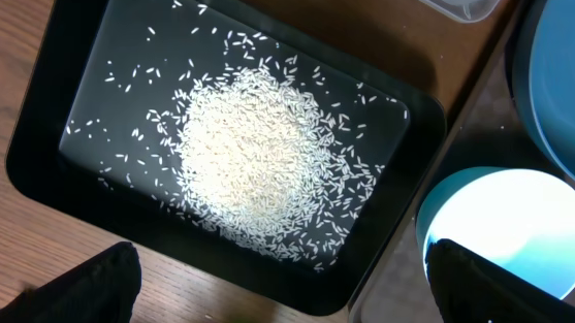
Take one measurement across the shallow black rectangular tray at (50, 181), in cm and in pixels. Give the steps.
True size ≈ 27.7 cm
Opposite edges: (38, 55), (402, 214)
Size in pixels = √((402 - 38)² + (214 - 55)²) = 397 px
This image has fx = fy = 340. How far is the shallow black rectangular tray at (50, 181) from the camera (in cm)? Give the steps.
Depth = focal length × true size / size in pixels = 340 × 27.7 / 397 = 23.7 cm
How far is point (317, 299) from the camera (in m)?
0.269
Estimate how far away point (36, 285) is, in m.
0.299
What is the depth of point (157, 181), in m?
0.275
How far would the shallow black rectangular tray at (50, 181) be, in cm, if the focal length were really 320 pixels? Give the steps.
Depth = focal length × true size / size in pixels = 320 × 27.7 / 397 = 22.3 cm
